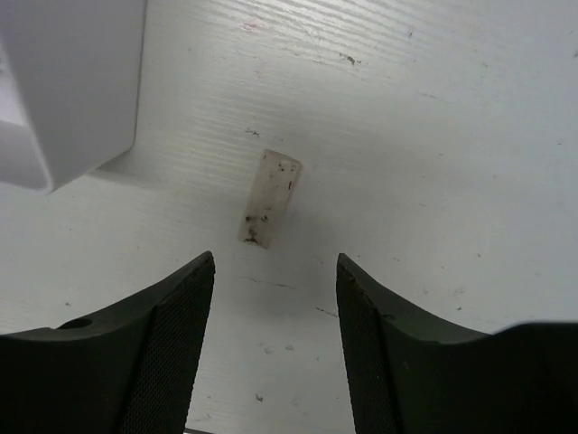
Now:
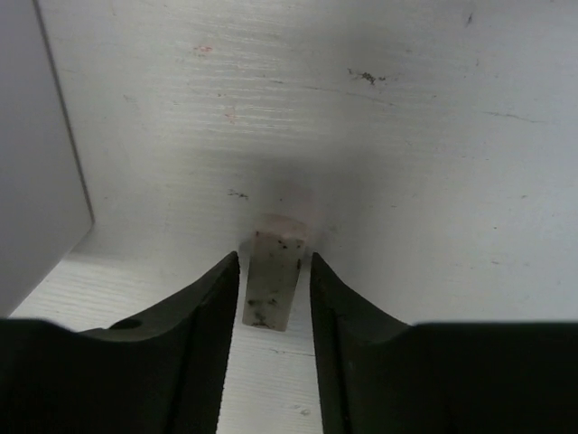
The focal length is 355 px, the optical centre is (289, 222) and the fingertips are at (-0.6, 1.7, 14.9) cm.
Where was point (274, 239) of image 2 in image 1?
[276, 162]
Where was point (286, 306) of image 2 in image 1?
[275, 224]
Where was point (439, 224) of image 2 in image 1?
[387, 170]
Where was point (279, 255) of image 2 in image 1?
[277, 176]
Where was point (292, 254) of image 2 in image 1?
[286, 176]
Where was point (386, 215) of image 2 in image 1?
[353, 159]
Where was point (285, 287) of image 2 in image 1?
[277, 205]
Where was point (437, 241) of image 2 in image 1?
[385, 184]
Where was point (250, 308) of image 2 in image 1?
[246, 224]
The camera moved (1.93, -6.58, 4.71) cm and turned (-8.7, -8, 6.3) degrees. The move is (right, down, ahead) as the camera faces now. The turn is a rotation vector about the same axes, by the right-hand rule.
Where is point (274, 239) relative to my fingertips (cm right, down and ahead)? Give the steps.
In image 1: (276, 162)
Lens distortion: small
Corrected for the turn = (276, 162) rotated by (8.7, 8, -6.3) degrees = (316, 103)
Disparity in y = 103 - 239 = -136 px
Pixels from centre = 103 - 222 = -119 px
Depth = (focal length × move down - pixels from centre × move ahead) / disparity = (355 × (-6.58) - (-119) × 4.71) / (-136) = (-2335.9 - (-560.49)) / (-136) = -1775.41 / (-136) = 13.1 cm
Right of the camera = (x - centre x) × depth / focal length = (274 - 289) × 13.1 / 355 = -0.6 cm
Down from the camera = (y - centre y) × depth / focal length = (239 - 222) × 13.1 / 355 = 0.6 cm
From the fingertips = (right, down, depth) - fingertips = (-0.6, 0.6, 13.1) - (-0.6, 1.7, 14.9) = (0.0, -1.1, -1.8) cm
Between the fingers? no
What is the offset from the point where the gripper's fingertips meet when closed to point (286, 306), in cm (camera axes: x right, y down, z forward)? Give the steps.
In image 1: (275, 224)
Lens distortion: small
Corrected for the turn = (275, 224) rotated by (8.7, 8, -6.3) degrees = (322, 168)
Disparity in y = 168 - 306 = -138 px
Pixels from centre = 168 - 222 = -54 px
Depth = (focal length × move down - pixels from centre × move ahead) / disparity = (355 × (-6.58) - (-54) × 4.71) / (-138) = (-2335.9 - (-254.34)) / (-138) = -2081.56 / (-138) = 15.1 cm
Right of the camera = (x - centre x) × depth / focal length = (286 - 289) × 15.1 / 355 = -0.1 cm
Down from the camera = (y - centre y) × depth / focal length = (306 - 222) × 15.1 / 355 = 3.6 cm
From the fingertips = (right, down, depth) - fingertips = (-0.1, 3.6, 15.1) - (-0.6, 1.7, 14.9) = (0.5, 1.9, 0.2) cm
Between the fingers? maybe
